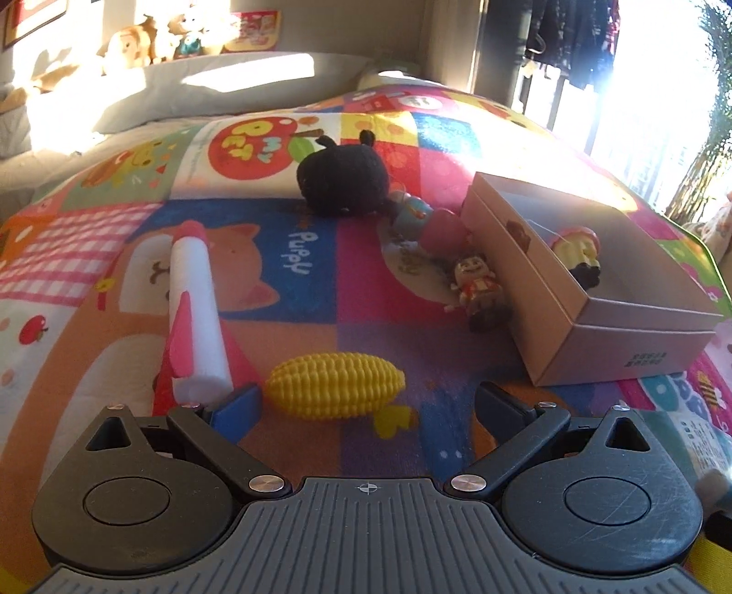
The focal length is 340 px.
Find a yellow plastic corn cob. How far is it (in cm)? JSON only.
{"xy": [336, 384], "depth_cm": 13.4}
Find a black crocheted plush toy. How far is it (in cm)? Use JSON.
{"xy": [341, 177], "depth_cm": 29.8}
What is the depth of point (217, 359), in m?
0.152
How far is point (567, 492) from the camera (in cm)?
5.1
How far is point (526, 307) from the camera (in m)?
0.203
